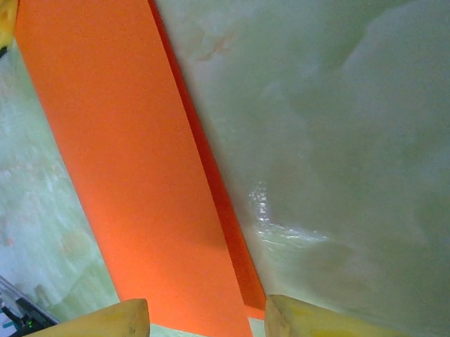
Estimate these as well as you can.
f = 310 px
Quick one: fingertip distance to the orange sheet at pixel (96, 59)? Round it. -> approx 10 centimeters
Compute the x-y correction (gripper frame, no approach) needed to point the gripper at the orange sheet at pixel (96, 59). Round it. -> 4 centimeters to the left; 7 centimeters up
